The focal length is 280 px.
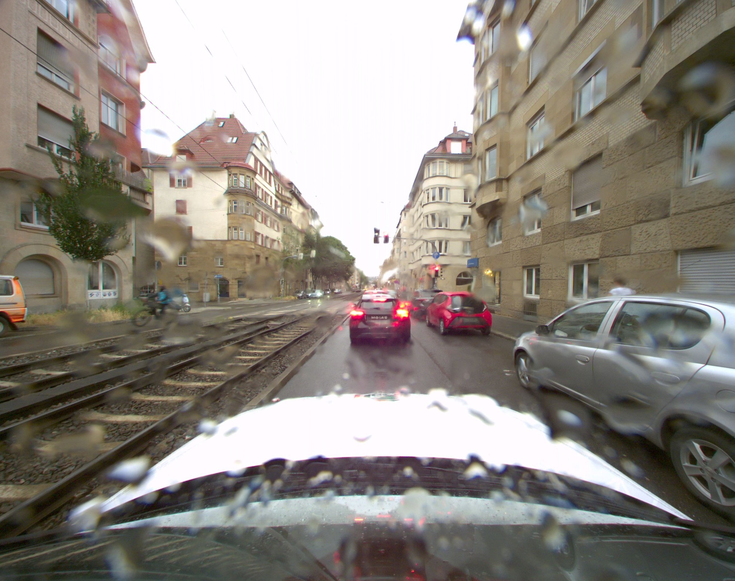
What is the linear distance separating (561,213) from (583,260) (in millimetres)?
1948

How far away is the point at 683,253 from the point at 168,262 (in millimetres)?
43333

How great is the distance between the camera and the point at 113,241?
13.3m

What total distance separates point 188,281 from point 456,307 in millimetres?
36754

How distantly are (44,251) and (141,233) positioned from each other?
27.3 meters

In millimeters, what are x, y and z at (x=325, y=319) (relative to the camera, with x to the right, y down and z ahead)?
(-2649, 1691, 15533)

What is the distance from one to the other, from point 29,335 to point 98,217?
5.63 m

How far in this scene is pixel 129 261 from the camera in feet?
59.7

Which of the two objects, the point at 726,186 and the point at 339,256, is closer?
the point at 726,186

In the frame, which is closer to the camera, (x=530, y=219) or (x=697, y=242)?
(x=697, y=242)

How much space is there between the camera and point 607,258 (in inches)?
316

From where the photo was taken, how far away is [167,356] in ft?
19.9

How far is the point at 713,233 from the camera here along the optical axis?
18.0ft

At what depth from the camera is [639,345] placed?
2441 mm

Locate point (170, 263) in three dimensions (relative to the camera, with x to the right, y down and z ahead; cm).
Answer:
(-2543, -316, 3457)

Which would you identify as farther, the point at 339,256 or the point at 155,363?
the point at 339,256

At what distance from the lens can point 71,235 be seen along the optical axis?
12.1 m

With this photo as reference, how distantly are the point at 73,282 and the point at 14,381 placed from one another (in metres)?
14.1

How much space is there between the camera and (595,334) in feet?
9.67

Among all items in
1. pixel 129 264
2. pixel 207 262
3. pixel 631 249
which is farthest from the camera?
pixel 207 262

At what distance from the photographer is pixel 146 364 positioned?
5525 millimetres

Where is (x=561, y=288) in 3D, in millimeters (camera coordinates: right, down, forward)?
(6835, -14, 9970)

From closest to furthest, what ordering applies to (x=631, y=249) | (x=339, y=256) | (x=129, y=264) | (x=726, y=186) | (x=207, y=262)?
(x=726, y=186), (x=631, y=249), (x=129, y=264), (x=207, y=262), (x=339, y=256)
